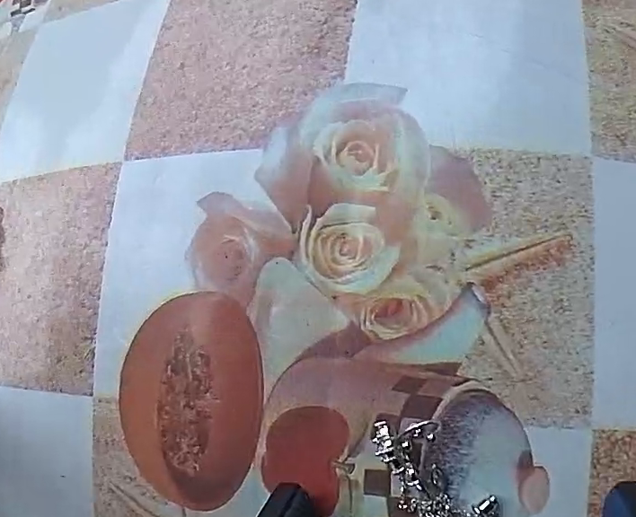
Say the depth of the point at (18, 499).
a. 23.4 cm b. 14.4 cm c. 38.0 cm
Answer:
b
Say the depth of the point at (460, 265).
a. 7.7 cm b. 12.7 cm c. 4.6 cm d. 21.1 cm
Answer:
b
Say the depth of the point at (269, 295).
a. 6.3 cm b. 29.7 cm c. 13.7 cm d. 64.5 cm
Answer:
c
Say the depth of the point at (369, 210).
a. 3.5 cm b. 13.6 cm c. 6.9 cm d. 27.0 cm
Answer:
b
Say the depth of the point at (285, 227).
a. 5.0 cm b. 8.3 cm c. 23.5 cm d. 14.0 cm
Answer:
d
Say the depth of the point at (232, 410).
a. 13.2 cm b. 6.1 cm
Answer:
a
